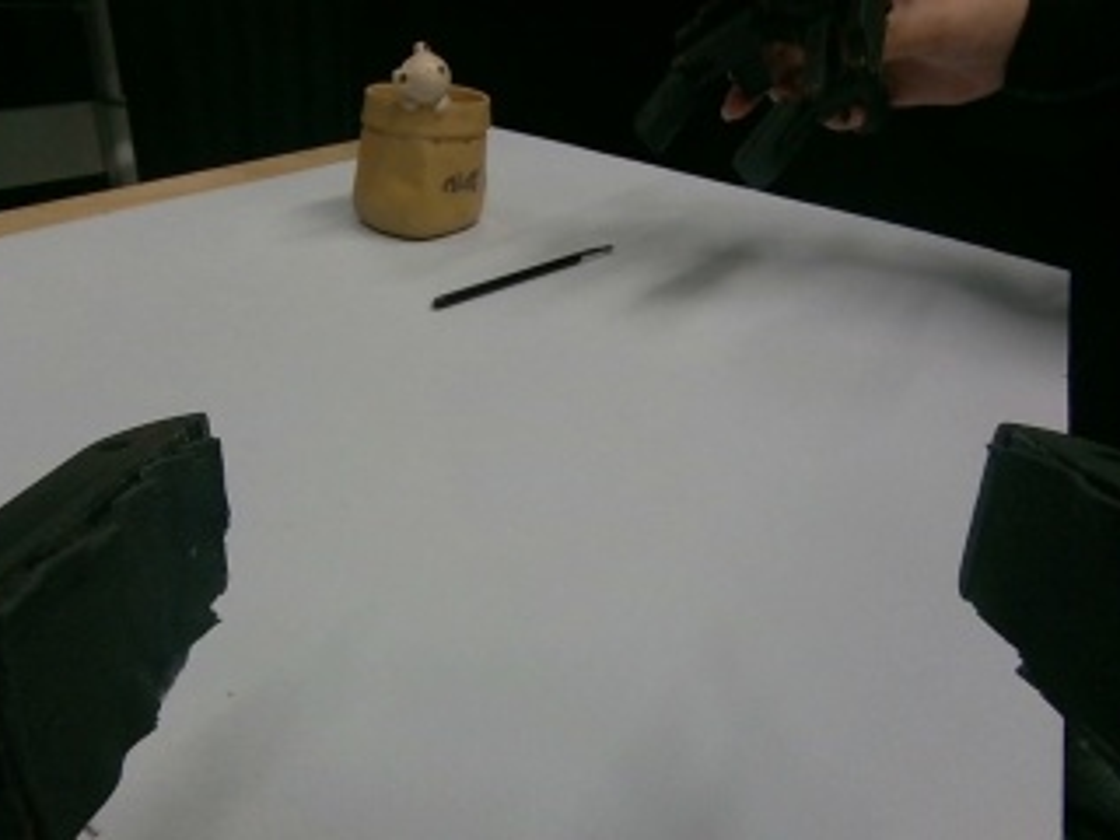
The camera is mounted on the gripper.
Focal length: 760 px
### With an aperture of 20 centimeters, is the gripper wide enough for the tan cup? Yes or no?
Yes.

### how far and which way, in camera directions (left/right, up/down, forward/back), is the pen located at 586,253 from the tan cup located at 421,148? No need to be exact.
Right by 10 centimeters / down by 5 centimeters / forward by 3 centimeters.

